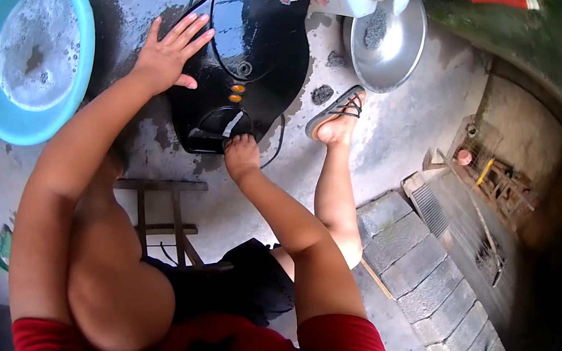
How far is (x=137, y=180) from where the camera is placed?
21.73 inches

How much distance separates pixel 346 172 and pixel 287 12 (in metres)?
0.440

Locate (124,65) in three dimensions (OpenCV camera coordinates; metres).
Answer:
(-0.335, -0.236, 0.351)

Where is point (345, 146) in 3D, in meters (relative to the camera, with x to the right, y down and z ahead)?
(0.194, -0.087, 0.651)

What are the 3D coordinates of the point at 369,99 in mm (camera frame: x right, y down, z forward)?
(336, -280, 762)

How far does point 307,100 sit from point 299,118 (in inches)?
2.42

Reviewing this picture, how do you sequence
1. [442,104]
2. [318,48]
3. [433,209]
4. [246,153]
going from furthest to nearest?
[433,209]
[442,104]
[318,48]
[246,153]

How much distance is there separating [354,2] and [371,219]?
1.134 m

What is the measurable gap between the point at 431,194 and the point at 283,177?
1.225m

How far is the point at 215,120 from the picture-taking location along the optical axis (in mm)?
437

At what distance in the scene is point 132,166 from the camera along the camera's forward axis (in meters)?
0.513

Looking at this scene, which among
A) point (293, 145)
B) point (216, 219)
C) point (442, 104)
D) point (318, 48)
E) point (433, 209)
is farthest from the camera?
point (433, 209)

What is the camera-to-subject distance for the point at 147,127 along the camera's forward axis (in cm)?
47.6

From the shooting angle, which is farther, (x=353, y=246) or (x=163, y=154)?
(x=163, y=154)

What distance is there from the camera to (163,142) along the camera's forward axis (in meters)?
0.527

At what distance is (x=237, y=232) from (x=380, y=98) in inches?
32.02

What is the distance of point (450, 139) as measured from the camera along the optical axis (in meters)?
1.465

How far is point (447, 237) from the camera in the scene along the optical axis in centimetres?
124.2

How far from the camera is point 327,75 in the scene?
62.2 cm

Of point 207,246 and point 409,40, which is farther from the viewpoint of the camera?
point 207,246

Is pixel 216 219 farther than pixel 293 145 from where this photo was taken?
Yes

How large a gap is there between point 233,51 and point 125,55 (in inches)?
9.66

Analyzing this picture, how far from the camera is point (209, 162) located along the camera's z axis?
0.635 meters
